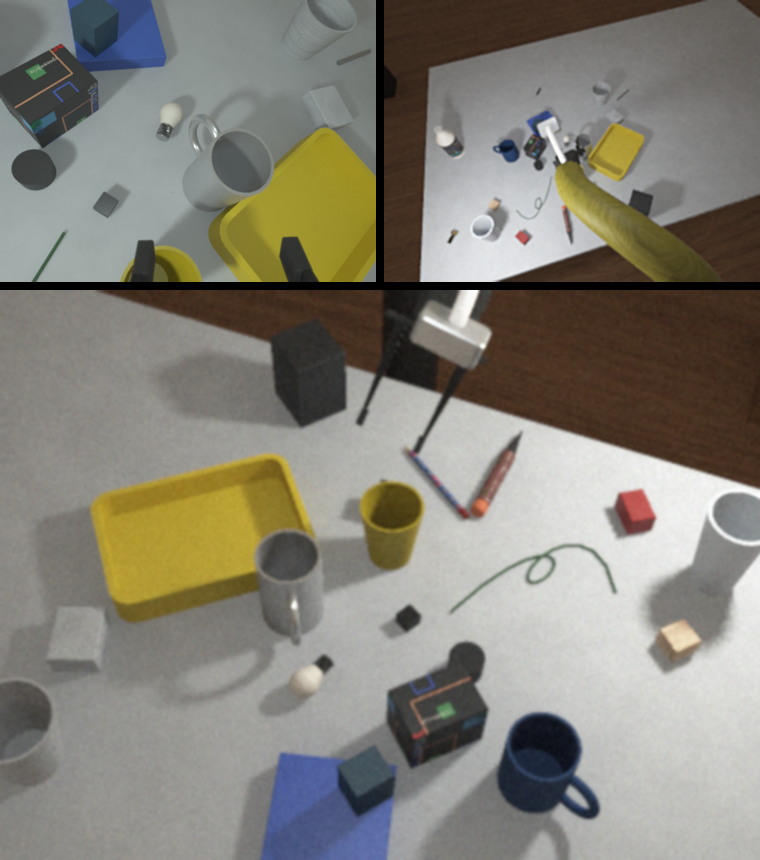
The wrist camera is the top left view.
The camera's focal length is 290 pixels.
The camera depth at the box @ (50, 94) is 28 centimetres.
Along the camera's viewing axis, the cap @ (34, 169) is 29 centimetres out.
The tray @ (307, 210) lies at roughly 38 centimetres from the camera.
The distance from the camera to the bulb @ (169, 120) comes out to 35 centimetres.
